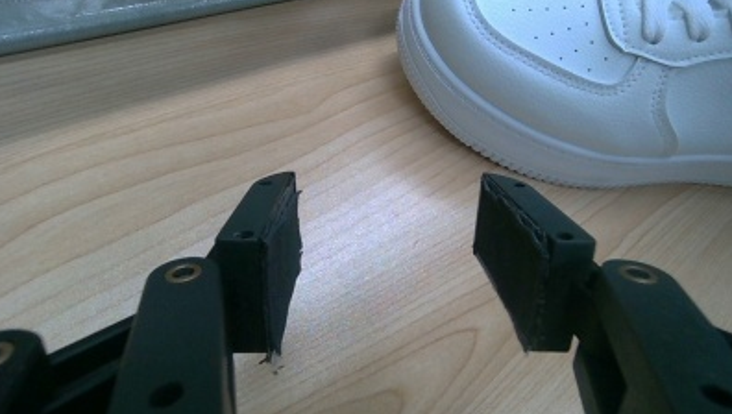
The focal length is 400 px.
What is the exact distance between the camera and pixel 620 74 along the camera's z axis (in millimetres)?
176

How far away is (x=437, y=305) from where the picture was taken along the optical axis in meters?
0.159

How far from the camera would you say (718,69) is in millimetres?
181

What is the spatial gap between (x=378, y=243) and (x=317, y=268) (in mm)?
28

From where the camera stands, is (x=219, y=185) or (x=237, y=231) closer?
(x=237, y=231)

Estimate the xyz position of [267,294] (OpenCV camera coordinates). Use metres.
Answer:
(-0.020, 0.018, 0.080)

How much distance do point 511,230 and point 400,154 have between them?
0.351 feet

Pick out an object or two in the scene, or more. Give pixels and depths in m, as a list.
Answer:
- held sneaker [583,84]: 0.174 m

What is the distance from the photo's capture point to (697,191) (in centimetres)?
23.8

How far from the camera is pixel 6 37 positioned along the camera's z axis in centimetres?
16.3

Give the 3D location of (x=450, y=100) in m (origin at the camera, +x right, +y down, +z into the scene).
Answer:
(0.040, -0.050, 0.190)

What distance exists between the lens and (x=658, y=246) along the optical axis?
0.679 feet

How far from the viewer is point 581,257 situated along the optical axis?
7.8 cm

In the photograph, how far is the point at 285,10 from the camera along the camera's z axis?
0.224 meters

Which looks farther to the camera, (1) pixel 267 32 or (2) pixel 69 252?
(1) pixel 267 32

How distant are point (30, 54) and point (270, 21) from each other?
10.9 cm
